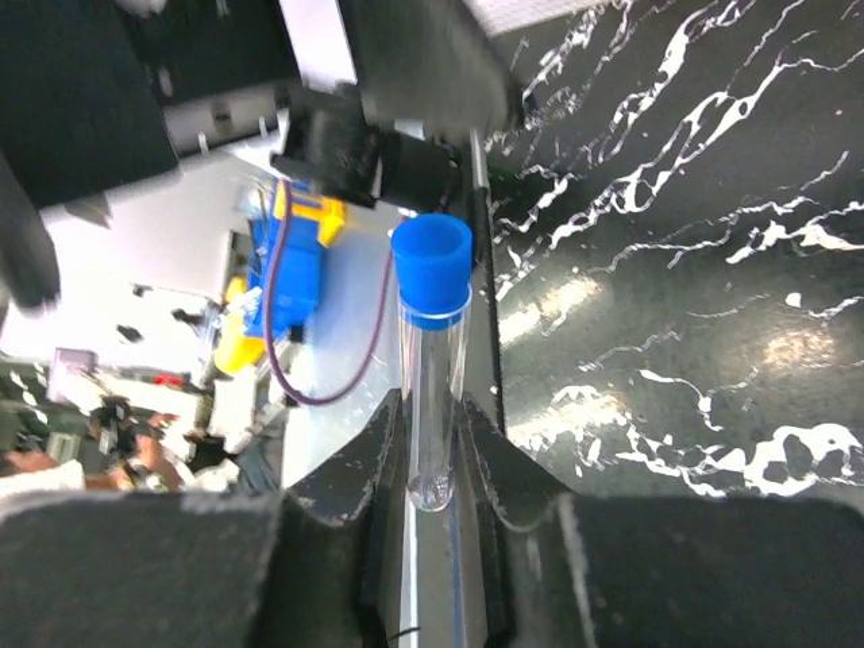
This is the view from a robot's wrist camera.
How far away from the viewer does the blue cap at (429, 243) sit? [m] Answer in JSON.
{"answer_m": 0.081}
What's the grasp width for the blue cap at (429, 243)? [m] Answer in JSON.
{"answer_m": 0.012}
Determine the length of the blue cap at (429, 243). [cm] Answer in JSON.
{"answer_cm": 2.0}
